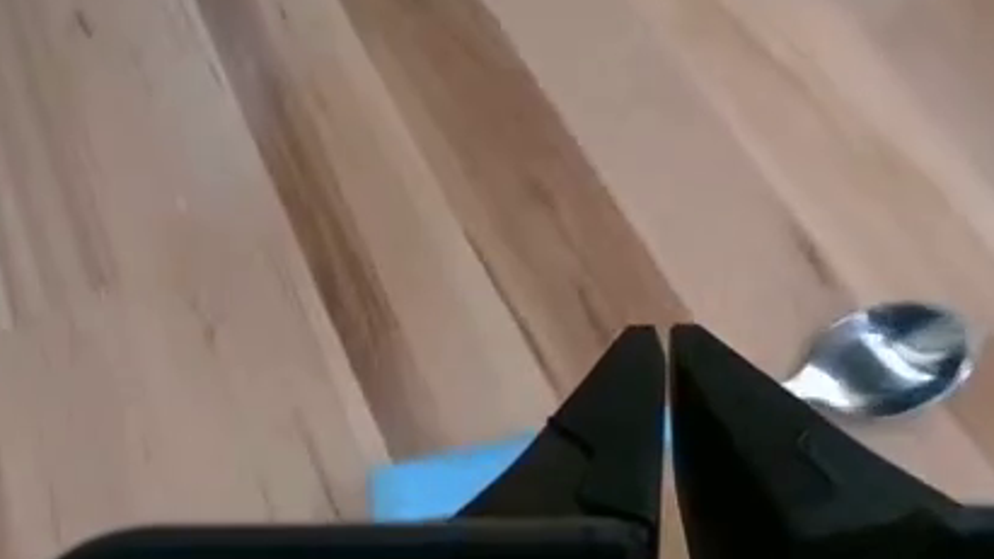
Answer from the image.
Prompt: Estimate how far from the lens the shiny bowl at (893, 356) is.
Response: About 20.3 cm

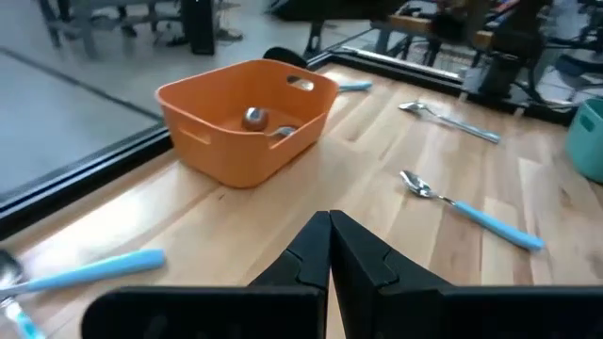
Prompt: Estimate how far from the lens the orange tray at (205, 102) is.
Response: About 39.5 cm

